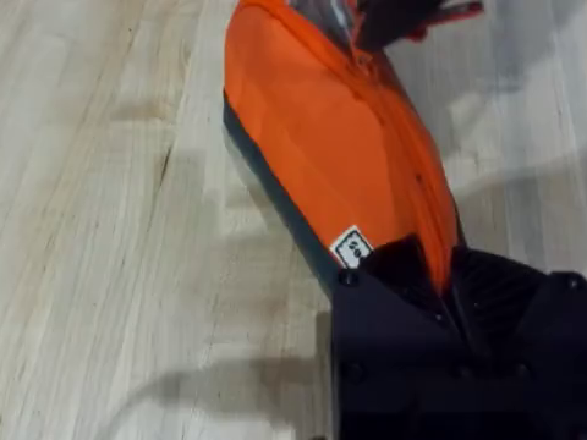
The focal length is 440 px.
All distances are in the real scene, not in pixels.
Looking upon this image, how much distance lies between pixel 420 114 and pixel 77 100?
0.814 feet

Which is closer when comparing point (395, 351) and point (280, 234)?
point (395, 351)

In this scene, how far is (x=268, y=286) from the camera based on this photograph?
27.3 centimetres

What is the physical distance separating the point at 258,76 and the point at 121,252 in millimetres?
142

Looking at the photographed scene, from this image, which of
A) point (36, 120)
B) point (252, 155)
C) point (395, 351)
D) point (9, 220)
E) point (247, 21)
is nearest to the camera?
point (395, 351)

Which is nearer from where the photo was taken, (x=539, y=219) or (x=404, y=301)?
(x=404, y=301)

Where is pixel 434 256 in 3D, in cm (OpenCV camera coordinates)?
(5.7, 1.5, 17.6)

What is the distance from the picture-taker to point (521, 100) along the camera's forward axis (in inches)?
12.56

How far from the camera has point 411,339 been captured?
0.436 ft

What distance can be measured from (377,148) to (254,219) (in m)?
0.118

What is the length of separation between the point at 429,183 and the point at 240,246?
0.455 ft

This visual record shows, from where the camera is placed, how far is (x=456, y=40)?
1.129 ft

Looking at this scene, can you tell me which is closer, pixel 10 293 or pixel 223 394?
pixel 223 394

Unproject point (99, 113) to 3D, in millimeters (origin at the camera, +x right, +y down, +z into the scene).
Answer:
(-138, -76, 330)

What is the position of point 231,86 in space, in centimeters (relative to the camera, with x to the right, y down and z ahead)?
(-3.3, -7.2, 24.3)

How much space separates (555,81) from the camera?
1.066ft

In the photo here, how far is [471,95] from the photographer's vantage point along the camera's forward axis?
1.059 ft

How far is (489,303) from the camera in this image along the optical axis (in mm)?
152

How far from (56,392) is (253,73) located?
0.669 ft

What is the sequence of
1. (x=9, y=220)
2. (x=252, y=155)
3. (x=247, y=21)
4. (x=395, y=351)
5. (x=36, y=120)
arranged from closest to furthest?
(x=395, y=351), (x=247, y=21), (x=252, y=155), (x=9, y=220), (x=36, y=120)

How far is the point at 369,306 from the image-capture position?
14.6 cm

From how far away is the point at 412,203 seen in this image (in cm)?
18.6

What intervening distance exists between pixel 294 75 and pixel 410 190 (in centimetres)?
8.0
